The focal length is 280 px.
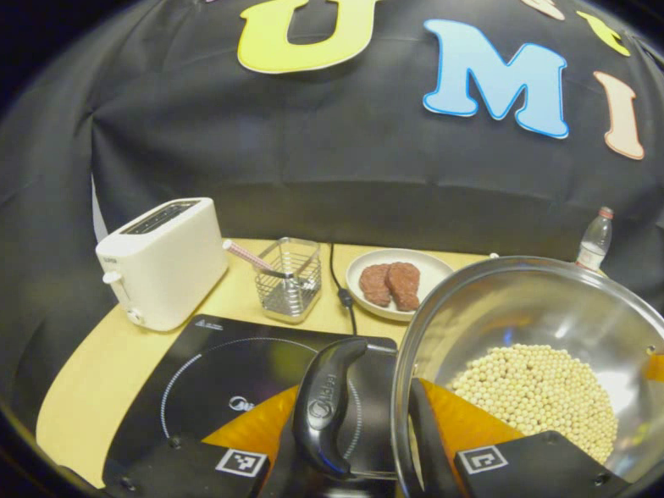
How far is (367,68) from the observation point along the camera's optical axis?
44.4 centimetres

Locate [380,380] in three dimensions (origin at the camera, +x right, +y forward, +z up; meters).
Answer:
(0.047, 0.240, -0.151)

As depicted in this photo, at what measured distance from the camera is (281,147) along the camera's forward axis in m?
0.556

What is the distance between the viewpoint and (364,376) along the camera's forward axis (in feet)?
0.812

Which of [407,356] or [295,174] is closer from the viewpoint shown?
[407,356]

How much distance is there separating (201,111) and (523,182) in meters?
0.777

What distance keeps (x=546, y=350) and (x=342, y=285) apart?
1.225ft

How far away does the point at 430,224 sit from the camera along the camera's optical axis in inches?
23.33

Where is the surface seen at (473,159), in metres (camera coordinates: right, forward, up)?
(0.297, 0.501, 0.227)

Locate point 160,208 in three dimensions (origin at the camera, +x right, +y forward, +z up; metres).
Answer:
(-0.337, 0.450, 0.094)

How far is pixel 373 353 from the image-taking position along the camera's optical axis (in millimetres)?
279

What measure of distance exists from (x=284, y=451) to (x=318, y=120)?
23.42 inches

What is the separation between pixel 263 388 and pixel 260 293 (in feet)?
0.618

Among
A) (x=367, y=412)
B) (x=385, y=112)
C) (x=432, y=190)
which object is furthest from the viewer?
(x=432, y=190)

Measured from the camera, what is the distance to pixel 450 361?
170mm

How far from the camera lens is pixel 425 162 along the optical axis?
0.528 metres

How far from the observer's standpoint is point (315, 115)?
1.682 ft

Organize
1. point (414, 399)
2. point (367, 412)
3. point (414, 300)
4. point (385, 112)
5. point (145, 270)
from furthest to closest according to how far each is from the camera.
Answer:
point (385, 112)
point (414, 300)
point (145, 270)
point (367, 412)
point (414, 399)

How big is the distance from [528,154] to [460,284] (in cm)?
53.7

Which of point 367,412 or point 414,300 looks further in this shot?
point 414,300

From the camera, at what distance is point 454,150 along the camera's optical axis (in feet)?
1.648

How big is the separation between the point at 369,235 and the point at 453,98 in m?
0.409
